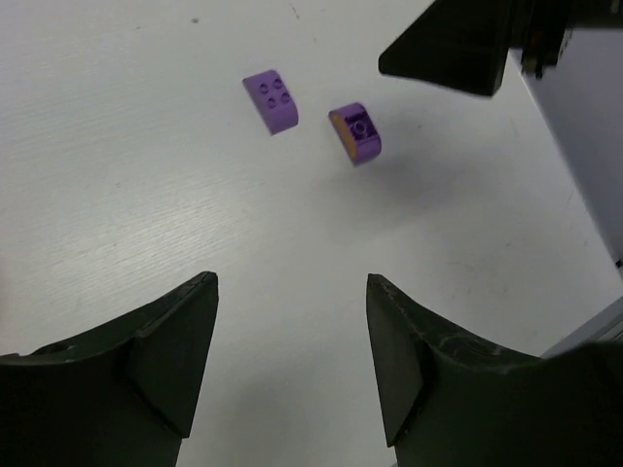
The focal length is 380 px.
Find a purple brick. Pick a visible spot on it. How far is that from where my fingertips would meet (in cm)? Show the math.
Where the fingertips would meet: at (290, 280), depth ≈ 14.9 cm
Purple brick: at (271, 97), depth ≈ 36.8 cm
Ahead = object depth - fingertip depth = 36.8 - 14.9 = 21.9 cm
Right of the fingertips ≈ -2.7 cm
Down from the fingertips ≈ -15.2 cm
Total distance = √(ahead² + right² + down²) = √(21.9² + (-2.7)² + (-15.2)²) = 26.8 cm
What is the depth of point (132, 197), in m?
0.34
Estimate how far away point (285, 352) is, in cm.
35.2
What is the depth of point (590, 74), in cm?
48.5
